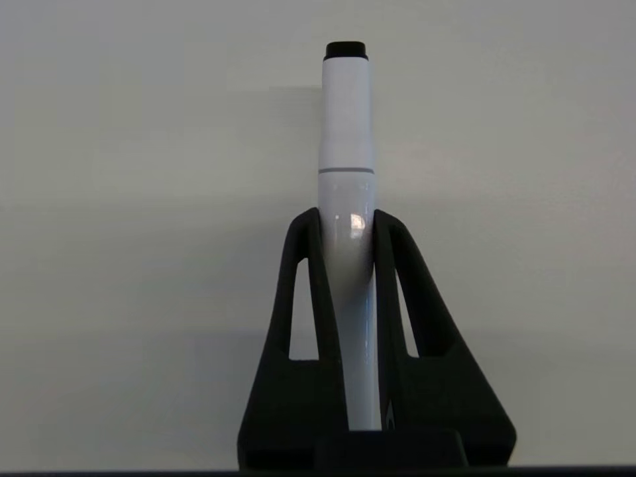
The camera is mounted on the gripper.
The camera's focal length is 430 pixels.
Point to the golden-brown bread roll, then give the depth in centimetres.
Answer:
I don't see a golden-brown bread roll.
